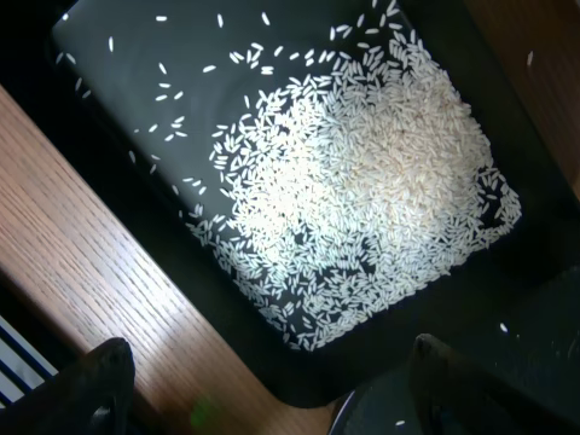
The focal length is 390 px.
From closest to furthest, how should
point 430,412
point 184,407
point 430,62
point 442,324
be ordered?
1. point 430,412
2. point 430,62
3. point 442,324
4. point 184,407

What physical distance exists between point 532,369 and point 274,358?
17.0 cm

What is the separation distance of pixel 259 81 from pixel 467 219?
0.470 feet

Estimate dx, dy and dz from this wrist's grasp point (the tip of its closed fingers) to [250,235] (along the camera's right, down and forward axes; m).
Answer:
(-0.018, -0.023, 0.144)

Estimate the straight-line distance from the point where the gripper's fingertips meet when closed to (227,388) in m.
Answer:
0.200

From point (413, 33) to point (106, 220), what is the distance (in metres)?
0.205

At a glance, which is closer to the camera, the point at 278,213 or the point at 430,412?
the point at 430,412

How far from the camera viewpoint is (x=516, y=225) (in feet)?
0.775

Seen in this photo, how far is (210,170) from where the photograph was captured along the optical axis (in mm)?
228

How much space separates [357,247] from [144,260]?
13.3 cm

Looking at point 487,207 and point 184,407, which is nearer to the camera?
point 487,207

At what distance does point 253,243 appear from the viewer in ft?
0.789

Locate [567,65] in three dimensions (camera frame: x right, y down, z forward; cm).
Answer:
(14.6, -8.0, 21.3)

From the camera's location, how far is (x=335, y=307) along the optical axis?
0.253m

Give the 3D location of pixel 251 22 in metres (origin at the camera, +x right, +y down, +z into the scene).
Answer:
(-0.020, -0.103, 0.205)

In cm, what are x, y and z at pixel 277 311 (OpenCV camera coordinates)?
(-0.9, 6.1, 25.4)

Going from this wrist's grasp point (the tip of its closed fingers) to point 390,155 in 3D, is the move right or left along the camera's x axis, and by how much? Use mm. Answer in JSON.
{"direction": "right", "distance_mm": 62}

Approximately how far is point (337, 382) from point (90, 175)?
0.595 feet

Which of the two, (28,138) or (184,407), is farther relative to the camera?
(184,407)

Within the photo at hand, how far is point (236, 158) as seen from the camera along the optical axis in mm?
226

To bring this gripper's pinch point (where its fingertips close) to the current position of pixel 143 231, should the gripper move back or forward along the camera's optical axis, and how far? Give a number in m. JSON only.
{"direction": "forward", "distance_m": 0.116}

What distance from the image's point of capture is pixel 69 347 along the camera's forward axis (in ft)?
0.858

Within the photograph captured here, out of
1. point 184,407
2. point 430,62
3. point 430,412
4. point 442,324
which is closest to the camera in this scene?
point 430,412

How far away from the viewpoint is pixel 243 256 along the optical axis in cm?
24.3

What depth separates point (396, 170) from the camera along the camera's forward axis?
0.226 m

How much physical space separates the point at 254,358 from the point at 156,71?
17.2 cm

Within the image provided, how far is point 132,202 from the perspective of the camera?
0.708ft
